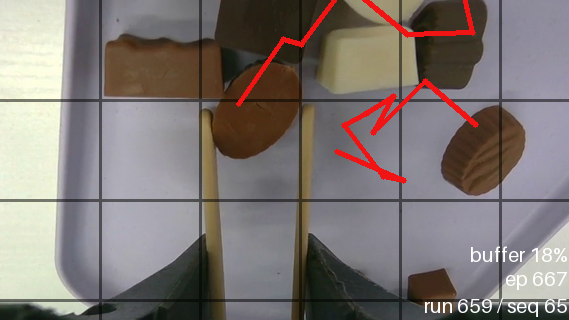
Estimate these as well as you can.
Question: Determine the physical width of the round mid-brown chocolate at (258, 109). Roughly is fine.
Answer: 1 in.

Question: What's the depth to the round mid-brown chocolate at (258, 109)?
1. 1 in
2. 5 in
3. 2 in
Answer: 2

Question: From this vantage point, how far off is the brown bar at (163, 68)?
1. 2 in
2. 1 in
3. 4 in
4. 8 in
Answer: 3

